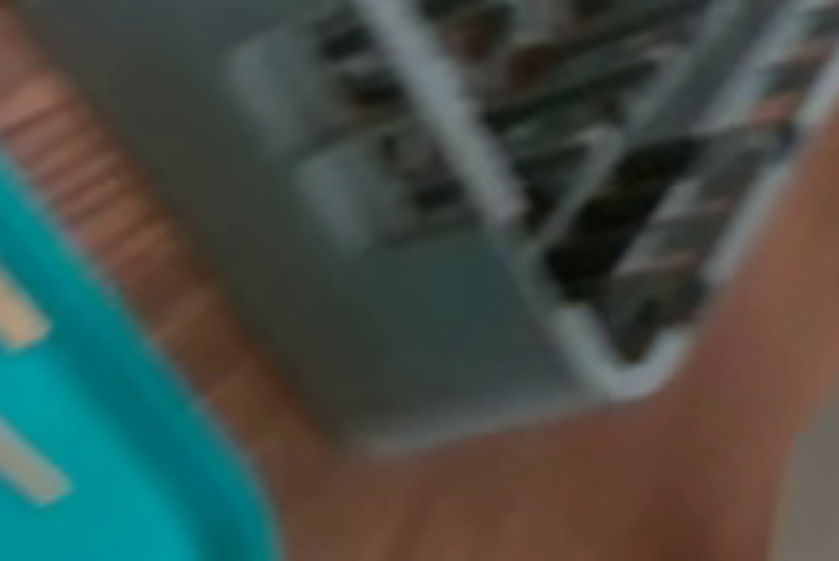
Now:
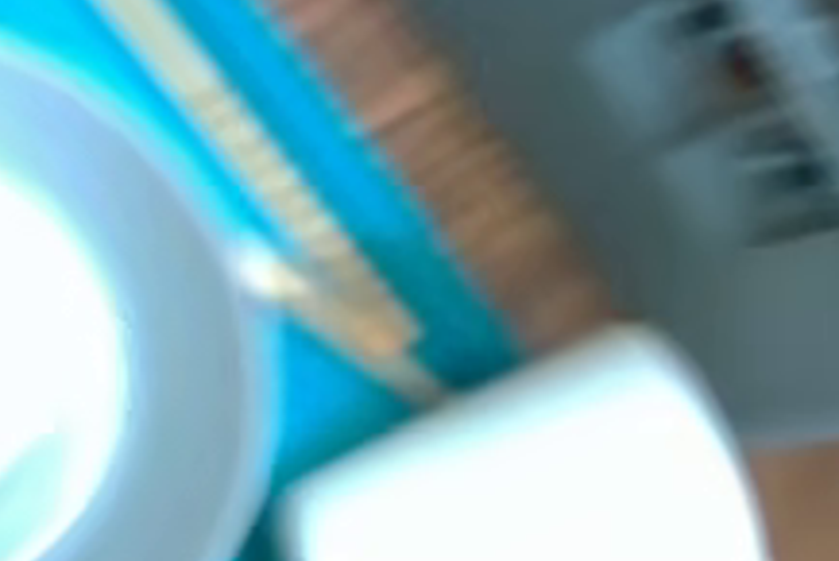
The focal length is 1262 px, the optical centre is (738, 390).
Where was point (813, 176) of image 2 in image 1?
[438, 194]
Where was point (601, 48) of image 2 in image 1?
[234, 60]
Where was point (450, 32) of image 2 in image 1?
[75, 42]
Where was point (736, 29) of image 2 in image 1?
[366, 47]
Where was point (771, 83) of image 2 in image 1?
[398, 97]
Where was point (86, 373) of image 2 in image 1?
out of view
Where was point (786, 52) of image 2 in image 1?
[413, 69]
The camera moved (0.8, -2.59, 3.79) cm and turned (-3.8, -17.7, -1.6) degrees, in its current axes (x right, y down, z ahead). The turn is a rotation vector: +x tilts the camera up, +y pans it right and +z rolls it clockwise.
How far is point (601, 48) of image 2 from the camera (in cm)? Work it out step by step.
Same point in image 1: (234, 60)
Lens distortion: small
With the camera's turn undone = (234, 60) rotated by (3.8, 17.7, 1.6) degrees = (653, -14)
Shift in y = -14 - 48 = -62 px
Pixels from centre = -14 - 390 = -404 px
Depth = (focal length * move down - pixels from centre * move ahead) / shift = (1262 * (-2.59) - (-404) * 3.79) / (-62) = (-3268.58 - (-1531.16)) / (-62) = -1737.42 / (-62) = 28.0 cm
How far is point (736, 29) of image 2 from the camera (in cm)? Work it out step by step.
Same point in image 1: (366, 47)
Lens distortion: small
With the camera's turn undone = (366, 47) rotated by (3.8, 17.7, 1.6) degrees = (773, -34)
Shift in y = -34 - 29 = -63 px
Pixels from centre = -34 - 390 = -424 px
Depth = (focal length * move down - pixels from centre * move ahead) / shift = (1262 * (-2.59) - (-424) * 3.79) / (-63) = (-3268.58 - (-1606.96)) / (-63) = -1661.62 / (-63) = 26.4 cm
